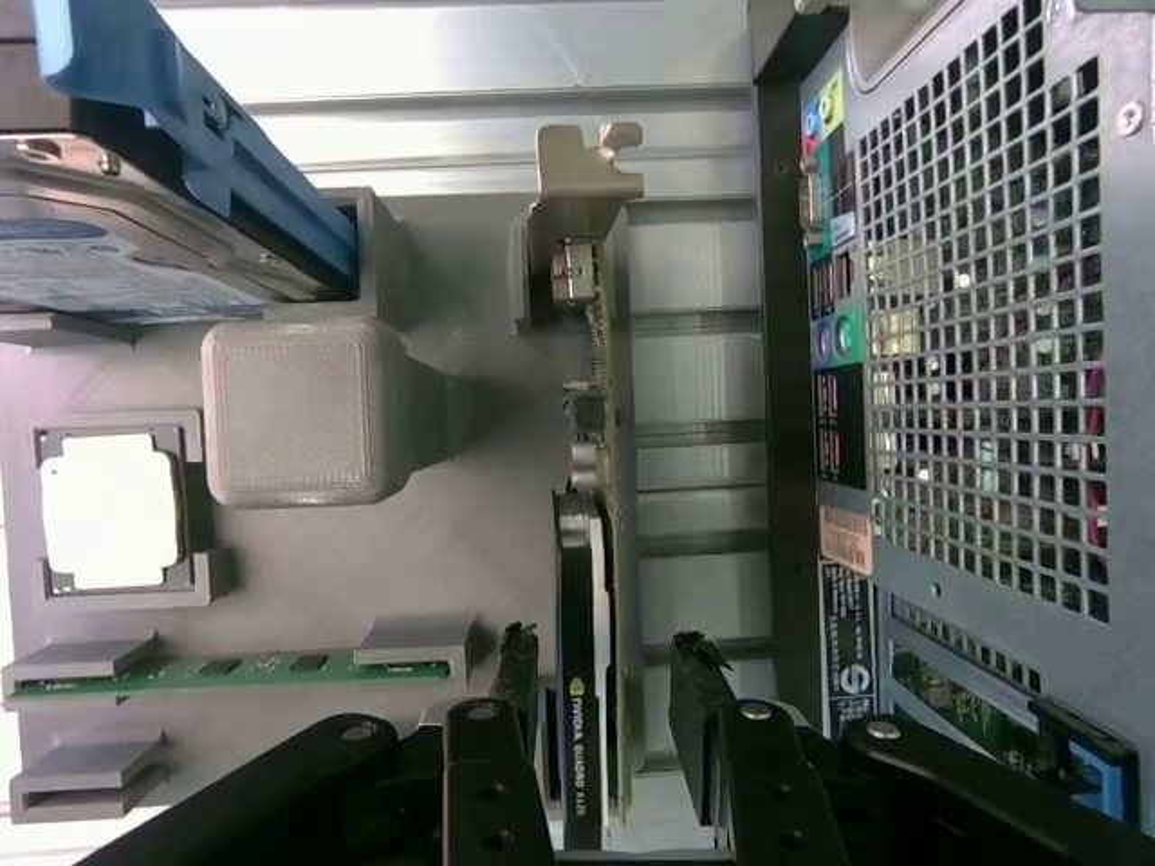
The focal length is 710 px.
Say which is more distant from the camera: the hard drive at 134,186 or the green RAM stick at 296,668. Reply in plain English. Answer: The more distant is the green RAM stick.
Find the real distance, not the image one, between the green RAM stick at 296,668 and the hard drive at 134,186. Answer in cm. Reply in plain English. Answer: roughly 16.7cm
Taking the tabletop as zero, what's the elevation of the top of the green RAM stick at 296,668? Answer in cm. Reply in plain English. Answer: Its top is 2.4cm up.
